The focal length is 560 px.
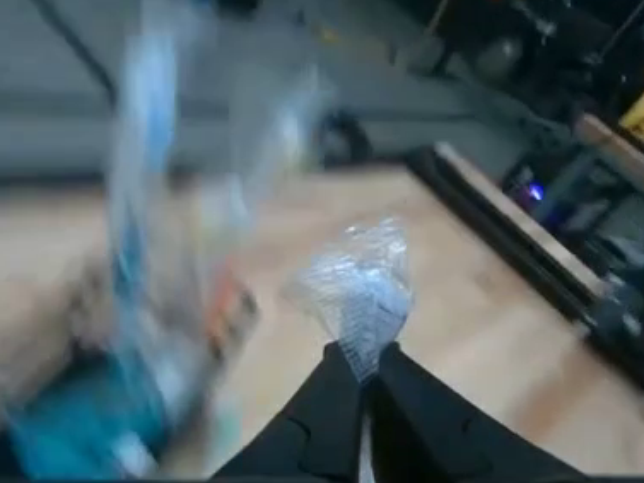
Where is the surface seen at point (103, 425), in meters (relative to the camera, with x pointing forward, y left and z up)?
(0.282, 0.114, -0.096)

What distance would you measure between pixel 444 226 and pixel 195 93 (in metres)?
2.16

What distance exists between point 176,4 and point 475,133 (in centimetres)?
233.3

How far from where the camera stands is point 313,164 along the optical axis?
66.1 centimetres

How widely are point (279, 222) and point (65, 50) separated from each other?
2.24 metres

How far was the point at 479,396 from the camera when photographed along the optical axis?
0.49m

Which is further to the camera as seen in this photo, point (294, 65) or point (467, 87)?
point (467, 87)

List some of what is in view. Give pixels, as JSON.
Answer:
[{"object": "clear crinkled wrapper", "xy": [361, 296]}, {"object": "clear plastic wrapper", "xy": [359, 345]}]

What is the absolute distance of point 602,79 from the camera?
4.15 metres

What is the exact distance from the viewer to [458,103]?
4773 millimetres

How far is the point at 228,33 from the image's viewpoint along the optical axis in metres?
3.41

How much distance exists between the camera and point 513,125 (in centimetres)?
495.9

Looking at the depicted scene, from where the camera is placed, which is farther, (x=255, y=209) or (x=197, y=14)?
(x=197, y=14)

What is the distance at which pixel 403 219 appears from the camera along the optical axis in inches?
26.58

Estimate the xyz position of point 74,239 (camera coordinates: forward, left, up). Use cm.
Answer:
(38.9, 17.6, 0.1)

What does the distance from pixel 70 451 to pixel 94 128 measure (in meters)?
1.98

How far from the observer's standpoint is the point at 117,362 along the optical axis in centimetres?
31.4

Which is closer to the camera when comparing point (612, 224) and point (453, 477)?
point (453, 477)
